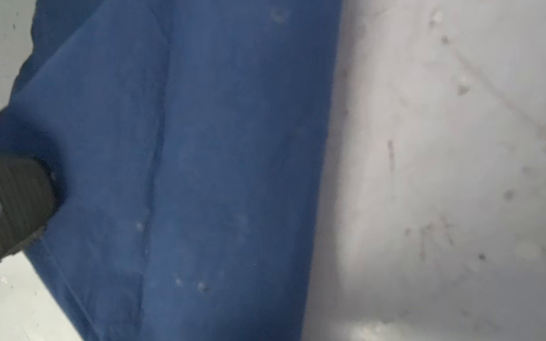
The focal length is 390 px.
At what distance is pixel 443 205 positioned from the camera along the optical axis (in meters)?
0.09

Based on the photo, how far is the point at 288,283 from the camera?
101 mm

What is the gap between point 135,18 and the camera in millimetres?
95

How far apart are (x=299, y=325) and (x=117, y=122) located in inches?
2.72

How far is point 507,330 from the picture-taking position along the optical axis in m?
0.09

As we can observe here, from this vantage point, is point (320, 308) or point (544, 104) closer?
point (544, 104)

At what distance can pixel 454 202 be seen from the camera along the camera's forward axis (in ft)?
0.30

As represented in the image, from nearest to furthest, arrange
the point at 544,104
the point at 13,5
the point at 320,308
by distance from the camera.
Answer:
1. the point at 544,104
2. the point at 320,308
3. the point at 13,5

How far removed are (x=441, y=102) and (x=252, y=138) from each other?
0.122 ft

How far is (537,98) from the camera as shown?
84mm

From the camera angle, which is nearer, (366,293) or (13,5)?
(366,293)

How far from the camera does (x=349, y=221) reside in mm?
101

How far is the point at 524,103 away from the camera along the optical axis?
0.08m

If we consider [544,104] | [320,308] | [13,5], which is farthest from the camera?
[13,5]

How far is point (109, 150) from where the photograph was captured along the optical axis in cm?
10.2

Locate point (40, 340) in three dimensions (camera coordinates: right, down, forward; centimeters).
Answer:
(-12.7, 8.8, 18.9)

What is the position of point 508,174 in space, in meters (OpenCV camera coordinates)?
(0.042, 0.001, 0.087)

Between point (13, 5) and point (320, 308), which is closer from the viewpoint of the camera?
point (320, 308)

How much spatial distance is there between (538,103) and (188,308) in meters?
0.09

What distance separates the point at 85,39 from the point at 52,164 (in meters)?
0.04

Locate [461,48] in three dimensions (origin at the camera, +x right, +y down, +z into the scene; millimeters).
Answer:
(33, -21, 87)

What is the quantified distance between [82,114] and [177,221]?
39mm
